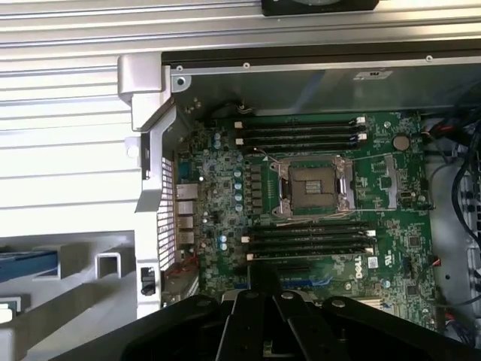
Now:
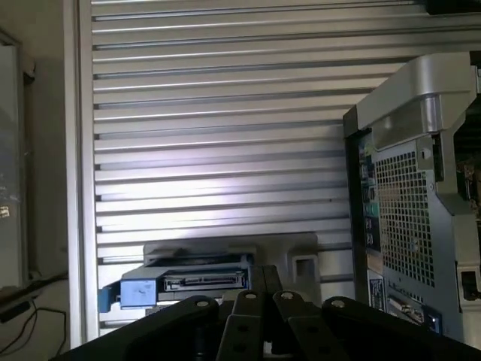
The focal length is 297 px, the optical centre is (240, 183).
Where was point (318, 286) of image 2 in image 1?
hidden
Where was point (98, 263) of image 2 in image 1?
out of view
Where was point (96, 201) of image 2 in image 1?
out of view
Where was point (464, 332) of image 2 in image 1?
hidden
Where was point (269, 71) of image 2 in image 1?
[101, 73]
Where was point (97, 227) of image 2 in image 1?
out of view
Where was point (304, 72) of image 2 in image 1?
hidden
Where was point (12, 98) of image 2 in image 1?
out of view
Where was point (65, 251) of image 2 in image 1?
hidden
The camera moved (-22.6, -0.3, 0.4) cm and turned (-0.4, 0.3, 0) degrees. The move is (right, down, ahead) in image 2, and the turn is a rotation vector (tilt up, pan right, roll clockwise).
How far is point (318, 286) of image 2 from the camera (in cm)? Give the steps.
Same point in image 1: hidden, so can't triangulate
Depth ≈ 36.4 cm
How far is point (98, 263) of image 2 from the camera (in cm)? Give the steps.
Same point in image 1: out of view, so can't triangulate
Depth ≈ 37.3 cm
